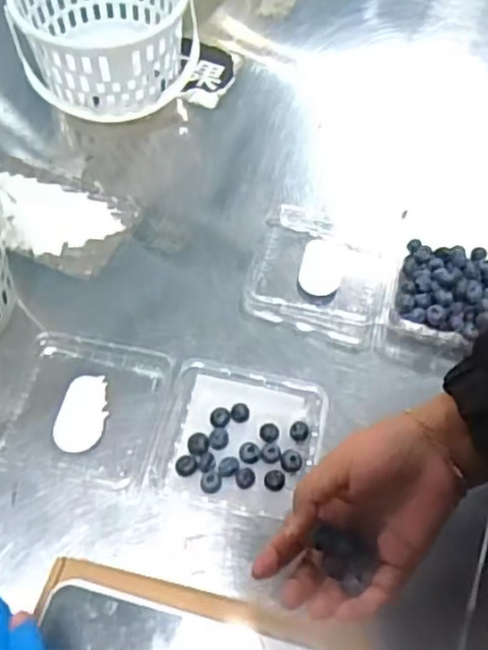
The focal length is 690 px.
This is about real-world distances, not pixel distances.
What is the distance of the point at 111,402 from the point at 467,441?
0.973 ft

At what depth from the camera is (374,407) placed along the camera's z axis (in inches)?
23.50

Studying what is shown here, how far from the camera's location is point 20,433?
0.588 metres

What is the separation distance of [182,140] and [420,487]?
50.0cm

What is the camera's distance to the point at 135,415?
0.589 metres

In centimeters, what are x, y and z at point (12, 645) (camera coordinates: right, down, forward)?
(-11.1, 15.2, 37.2)

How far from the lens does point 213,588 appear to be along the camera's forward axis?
1.735 ft

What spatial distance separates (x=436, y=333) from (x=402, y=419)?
194 millimetres

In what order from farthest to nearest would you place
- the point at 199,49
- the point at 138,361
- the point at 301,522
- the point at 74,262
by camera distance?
the point at 199,49 → the point at 74,262 → the point at 138,361 → the point at 301,522

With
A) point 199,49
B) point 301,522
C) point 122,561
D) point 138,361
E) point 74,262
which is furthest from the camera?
point 199,49

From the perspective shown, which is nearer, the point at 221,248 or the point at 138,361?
the point at 138,361

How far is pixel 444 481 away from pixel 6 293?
15.47 inches

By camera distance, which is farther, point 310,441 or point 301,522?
point 310,441

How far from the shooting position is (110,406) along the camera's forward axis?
589 mm

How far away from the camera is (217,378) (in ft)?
1.927

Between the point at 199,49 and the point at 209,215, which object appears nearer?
the point at 209,215

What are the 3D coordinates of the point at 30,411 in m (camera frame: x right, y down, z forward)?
(-0.173, 0.067, 0.599)

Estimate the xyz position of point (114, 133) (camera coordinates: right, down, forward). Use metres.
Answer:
(-0.144, -0.215, 0.761)

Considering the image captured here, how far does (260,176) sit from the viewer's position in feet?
2.370

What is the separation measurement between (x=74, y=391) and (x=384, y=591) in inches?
11.68

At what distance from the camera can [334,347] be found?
0.625 metres

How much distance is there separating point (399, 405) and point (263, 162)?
0.302m

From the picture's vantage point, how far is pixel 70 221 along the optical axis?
0.692m
